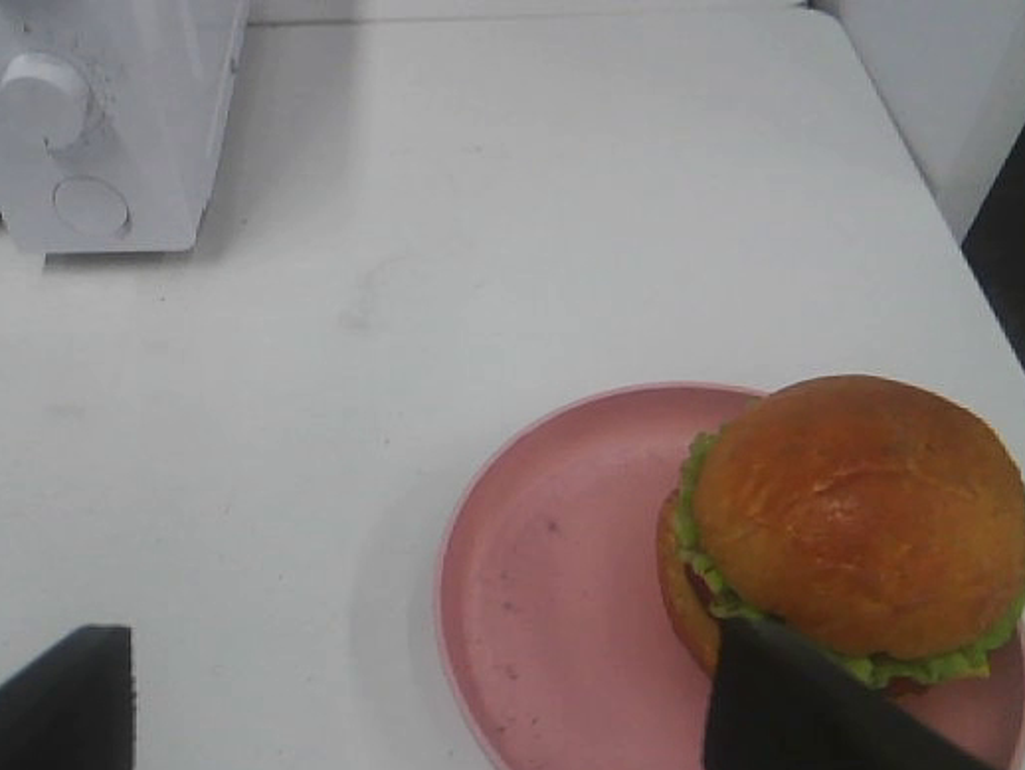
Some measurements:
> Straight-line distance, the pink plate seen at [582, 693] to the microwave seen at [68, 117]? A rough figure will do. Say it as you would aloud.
Three hundred twenty-three millimetres
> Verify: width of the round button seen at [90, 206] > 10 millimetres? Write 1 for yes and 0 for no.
1
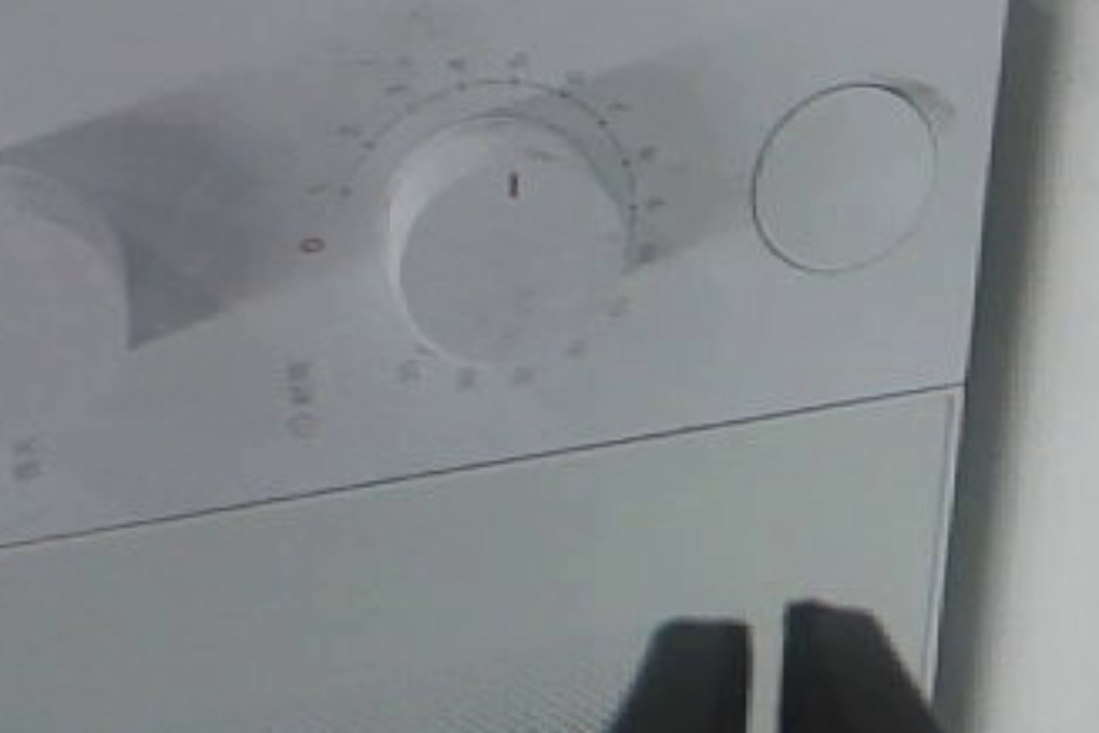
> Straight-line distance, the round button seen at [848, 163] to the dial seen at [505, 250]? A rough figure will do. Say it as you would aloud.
Sixty-six millimetres
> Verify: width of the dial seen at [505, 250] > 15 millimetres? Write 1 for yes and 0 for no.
1
